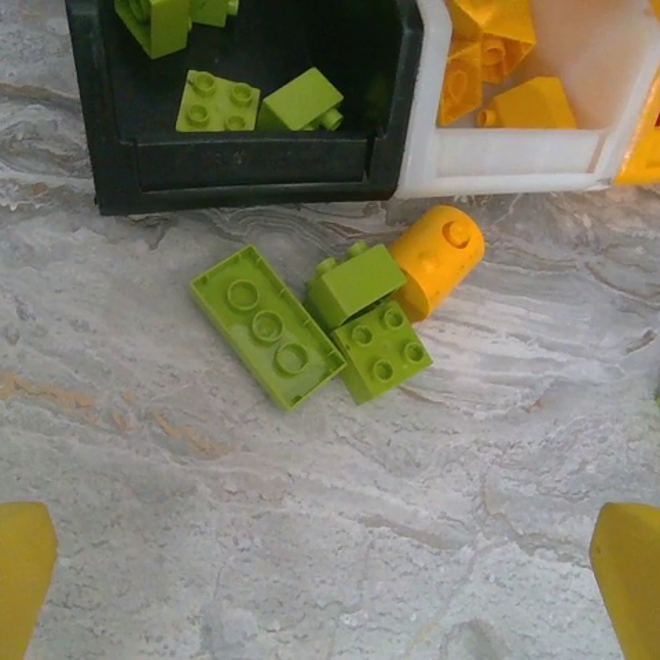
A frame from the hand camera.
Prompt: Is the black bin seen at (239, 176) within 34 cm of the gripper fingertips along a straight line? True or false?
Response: True.

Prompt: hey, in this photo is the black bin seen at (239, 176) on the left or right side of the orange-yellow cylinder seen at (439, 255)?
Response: Left.

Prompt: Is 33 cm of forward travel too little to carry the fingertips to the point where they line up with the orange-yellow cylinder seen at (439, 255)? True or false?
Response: False.

